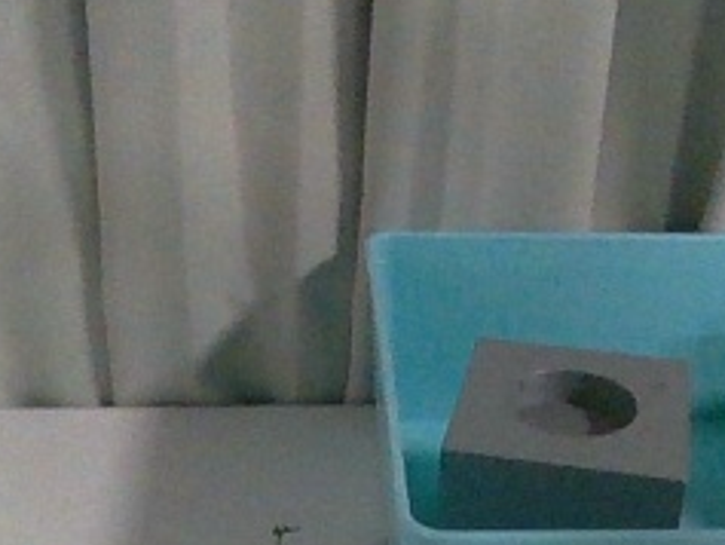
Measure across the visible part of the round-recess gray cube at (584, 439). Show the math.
Physical size ≈ 8.6 cm
Edges: (448, 431), (689, 446)
Apparent size = √((689 − 448)² + (446 − 431)²) = 241 px
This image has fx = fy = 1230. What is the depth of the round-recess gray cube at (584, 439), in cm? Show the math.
Distance = focal length × physical size / apparent size = 1230 × 8.6 / 241 = 43.9 cm
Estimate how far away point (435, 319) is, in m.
0.591
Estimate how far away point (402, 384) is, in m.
0.609
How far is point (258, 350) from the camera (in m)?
0.619
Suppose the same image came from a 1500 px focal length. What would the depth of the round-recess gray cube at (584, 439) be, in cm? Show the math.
Distance = focal length × physical size / apparent size = 1500 × 8.6 / 241 = 53.5 cm
